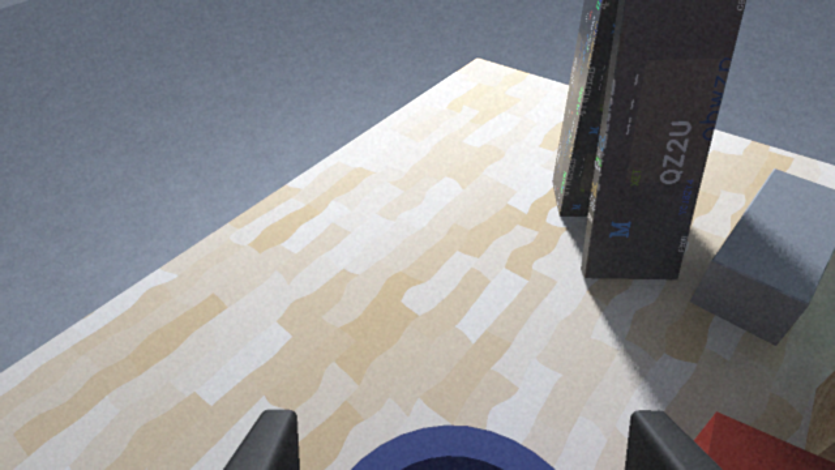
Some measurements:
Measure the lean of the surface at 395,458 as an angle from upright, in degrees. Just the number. 90
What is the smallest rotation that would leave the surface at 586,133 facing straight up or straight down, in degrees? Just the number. 90
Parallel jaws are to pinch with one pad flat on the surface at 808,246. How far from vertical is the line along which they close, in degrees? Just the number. 0
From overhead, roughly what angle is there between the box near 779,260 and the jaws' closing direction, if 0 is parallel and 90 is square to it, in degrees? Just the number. 47
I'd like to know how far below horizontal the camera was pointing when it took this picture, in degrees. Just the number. 44
